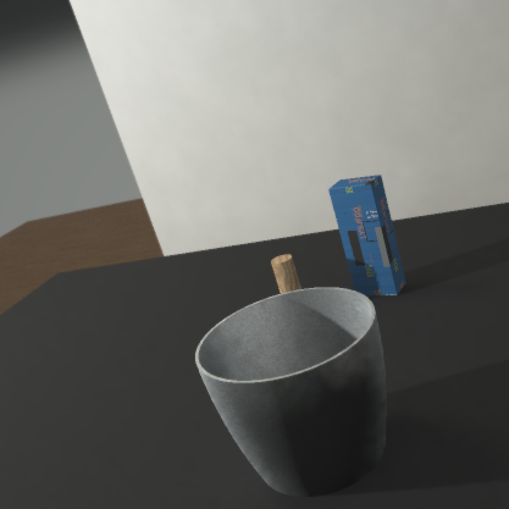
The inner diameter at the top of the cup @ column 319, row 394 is 9.3 cm.
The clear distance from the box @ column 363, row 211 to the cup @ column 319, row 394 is 13.9 cm.
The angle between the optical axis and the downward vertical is 71°.
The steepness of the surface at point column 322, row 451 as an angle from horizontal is 79°.
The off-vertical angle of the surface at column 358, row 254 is 0°.
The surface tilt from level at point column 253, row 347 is 84°.
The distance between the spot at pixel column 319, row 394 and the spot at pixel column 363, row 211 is 23.1 cm.
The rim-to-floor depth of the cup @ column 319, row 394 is 7.2 cm.
